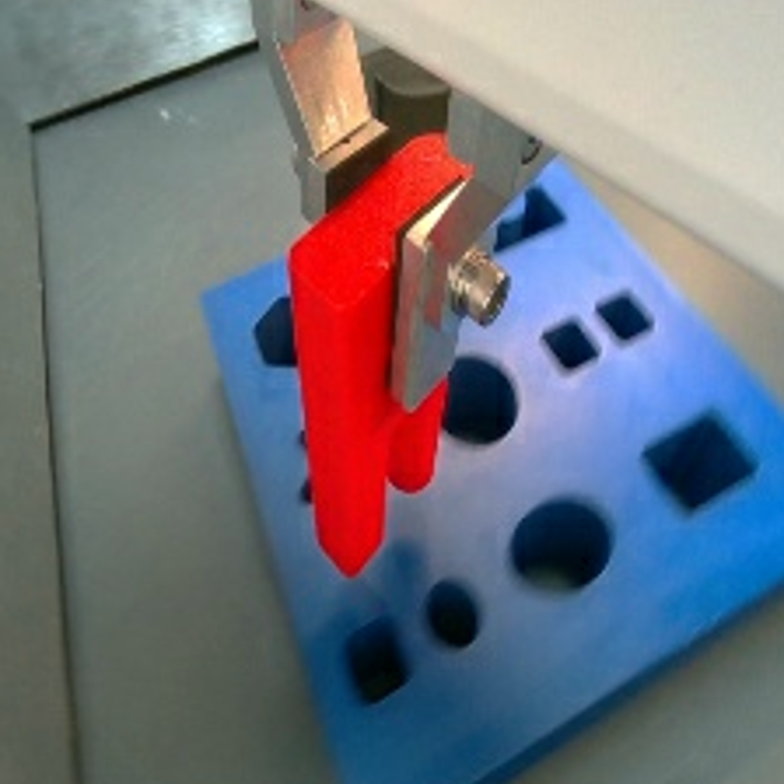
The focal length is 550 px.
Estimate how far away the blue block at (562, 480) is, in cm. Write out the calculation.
Real span ≈ 22.7 cm
Edges: (281, 578), (774, 408)
Apparent span = √((774 − 281)² + (578 − 408)²) = 521 px
Depth = focal length × real span ÷ apparent span = 550 × 22.7 ÷ 521 = 24.0 cm
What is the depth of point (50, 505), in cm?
30.3
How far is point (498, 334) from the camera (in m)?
0.278
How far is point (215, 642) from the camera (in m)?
0.270
